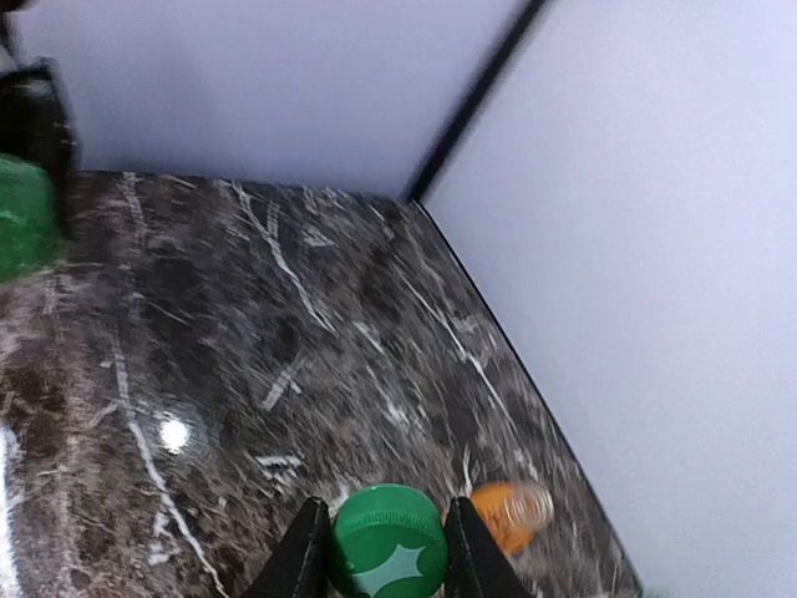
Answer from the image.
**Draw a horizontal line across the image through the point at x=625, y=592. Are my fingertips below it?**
no

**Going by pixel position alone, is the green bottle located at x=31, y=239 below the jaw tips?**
no

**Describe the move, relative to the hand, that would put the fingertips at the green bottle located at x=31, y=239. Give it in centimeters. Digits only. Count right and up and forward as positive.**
[-17.8, 4.5, 9.5]

